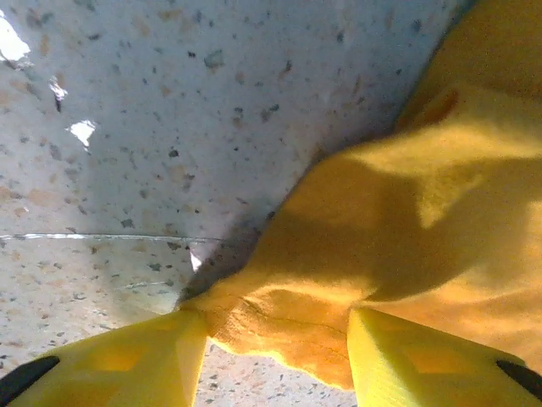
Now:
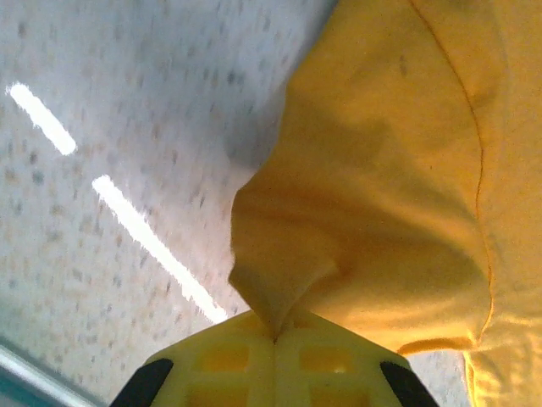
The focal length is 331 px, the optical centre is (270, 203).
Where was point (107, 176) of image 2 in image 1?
out of view
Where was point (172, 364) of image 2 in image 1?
on the gripper
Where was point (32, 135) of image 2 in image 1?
out of view
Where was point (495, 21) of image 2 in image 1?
out of view
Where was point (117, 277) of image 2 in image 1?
out of view
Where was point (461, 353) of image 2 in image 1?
out of view
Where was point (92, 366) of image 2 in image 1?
out of view
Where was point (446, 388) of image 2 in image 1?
out of view
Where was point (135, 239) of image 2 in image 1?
out of view
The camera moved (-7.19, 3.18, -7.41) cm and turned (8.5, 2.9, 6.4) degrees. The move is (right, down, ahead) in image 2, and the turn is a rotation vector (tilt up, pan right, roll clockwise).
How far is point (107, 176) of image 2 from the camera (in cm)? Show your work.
Same point in image 1: out of view, so can't triangulate
Estimated depth ≈ 11.9 cm
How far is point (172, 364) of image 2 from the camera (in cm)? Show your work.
Same point in image 1: it moves with the camera, so can't triangulate
Estimated depth ≈ 6.2 cm
